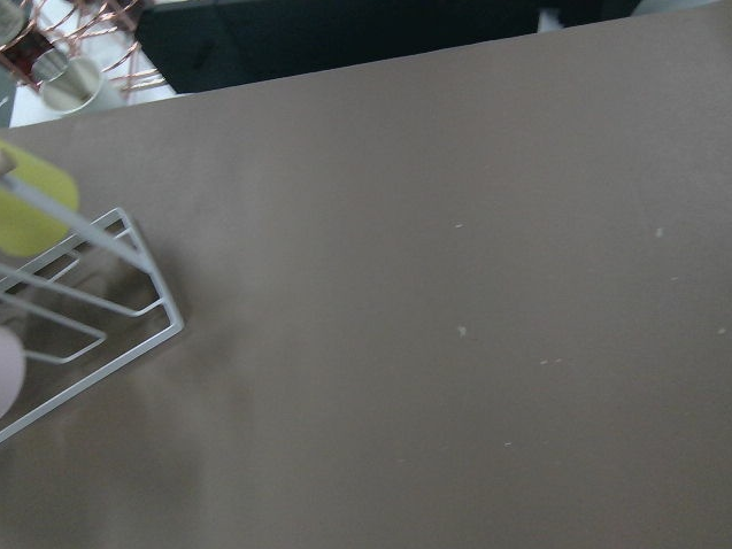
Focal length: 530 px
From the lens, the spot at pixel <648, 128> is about 0.427 m away.
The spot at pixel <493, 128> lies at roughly 0.453 m from the camera.
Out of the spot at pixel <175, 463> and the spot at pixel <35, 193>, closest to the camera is the spot at pixel <35, 193>.
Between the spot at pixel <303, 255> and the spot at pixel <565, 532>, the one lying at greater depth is the spot at pixel <303, 255>.
